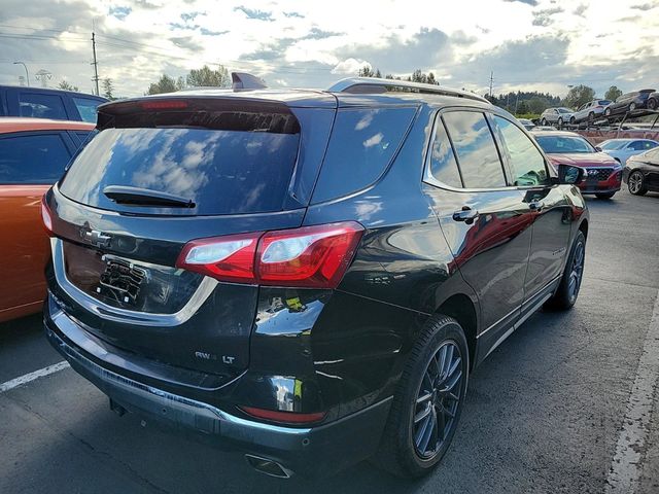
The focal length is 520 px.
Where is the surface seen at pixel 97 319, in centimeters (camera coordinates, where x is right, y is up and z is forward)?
(-99, -31, 224)

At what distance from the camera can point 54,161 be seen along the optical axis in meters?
4.33

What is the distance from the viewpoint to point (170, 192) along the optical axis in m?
2.06

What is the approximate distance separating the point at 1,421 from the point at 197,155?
2.07 m

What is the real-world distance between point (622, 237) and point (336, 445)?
8.25m

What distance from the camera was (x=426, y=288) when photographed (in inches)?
89.3

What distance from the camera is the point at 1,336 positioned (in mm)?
4117

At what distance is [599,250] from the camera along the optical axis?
761 cm

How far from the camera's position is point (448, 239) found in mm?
2461

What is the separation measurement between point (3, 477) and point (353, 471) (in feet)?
5.52

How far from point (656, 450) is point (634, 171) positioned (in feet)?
46.6

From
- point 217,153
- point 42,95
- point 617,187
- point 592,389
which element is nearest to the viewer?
point 217,153

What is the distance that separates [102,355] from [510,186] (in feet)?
8.25

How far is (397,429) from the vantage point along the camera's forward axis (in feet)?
7.36

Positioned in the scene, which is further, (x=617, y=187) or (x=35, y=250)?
(x=617, y=187)

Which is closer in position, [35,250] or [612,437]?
[612,437]

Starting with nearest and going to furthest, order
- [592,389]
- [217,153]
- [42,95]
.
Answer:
[217,153], [592,389], [42,95]

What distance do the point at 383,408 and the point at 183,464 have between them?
1.15 m

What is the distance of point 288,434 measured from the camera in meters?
1.83

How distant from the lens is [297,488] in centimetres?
245

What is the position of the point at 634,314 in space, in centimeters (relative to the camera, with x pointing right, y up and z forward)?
(284, -63, 488)

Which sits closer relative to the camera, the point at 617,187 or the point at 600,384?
the point at 600,384

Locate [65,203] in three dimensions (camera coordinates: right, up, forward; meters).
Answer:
(-1.26, 0.21, 2.51)
